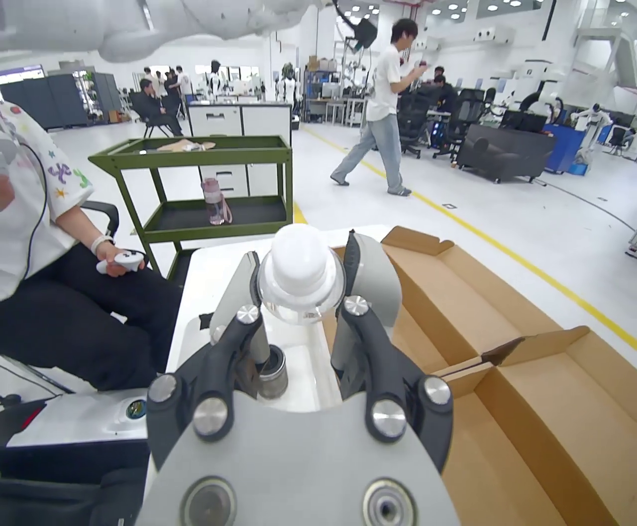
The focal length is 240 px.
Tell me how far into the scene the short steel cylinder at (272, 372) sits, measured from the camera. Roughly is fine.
0.3 m
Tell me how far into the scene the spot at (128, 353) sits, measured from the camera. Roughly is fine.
0.6 m
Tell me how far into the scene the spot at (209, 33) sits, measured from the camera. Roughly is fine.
0.4 m
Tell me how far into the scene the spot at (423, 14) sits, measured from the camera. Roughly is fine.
5.0 m
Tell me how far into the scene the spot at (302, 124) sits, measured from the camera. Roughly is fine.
5.6 m
